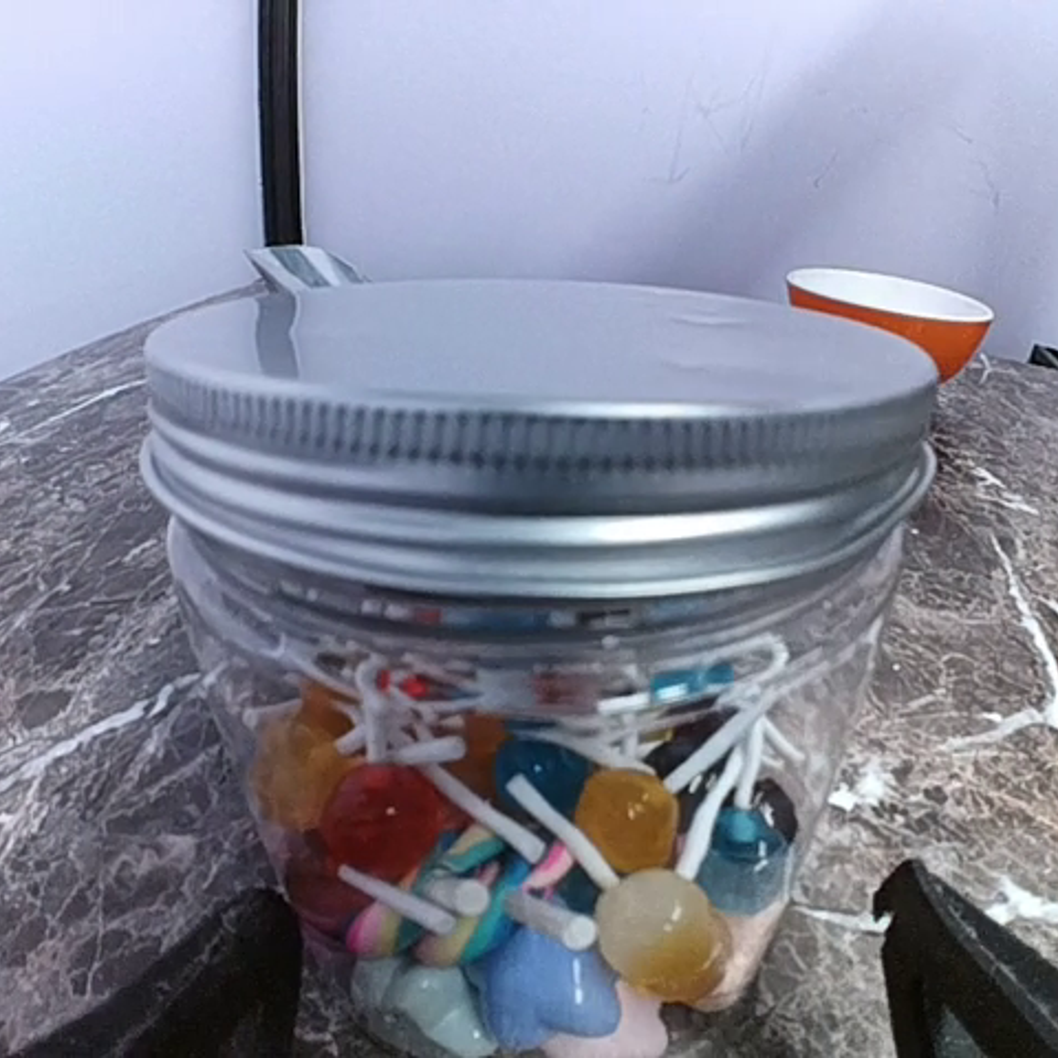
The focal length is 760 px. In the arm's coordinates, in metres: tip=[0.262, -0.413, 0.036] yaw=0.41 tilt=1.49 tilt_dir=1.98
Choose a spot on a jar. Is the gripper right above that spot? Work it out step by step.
Jar: at (527, 825)
Spot straight below the gripper: (583, 1021)
Gap right in the image: about -0.008 m
Gap up in the image: about -0.005 m, after correcting for the viewing angle (in raw pixels, the point is above the landing spot)
Image right, in the arm's axes = (cos(yaw), sin(yaw)) = (cos(0.41), sin(0.41)) = (0.917, 0.399)
Image up, in the arm's axes = (-sin(yaw), cos(yaw)) = (-0.399, 0.917)
Move = gap right * image right + gap up * image up = -0.008 * (0.917, 0.399) + (-0.005) * (-0.399, 0.917) = (-0.005, -0.008) m
Goal = tip + move = (0.262, -0.413) + (-0.005, -0.008) = (0.257, -0.421) m
Length of the move = sqrt((-0.005)^2 + (-0.008)^2) = 0.009 m
Lined up (within 0.02 m)? 0.009 < 0.02, so yes
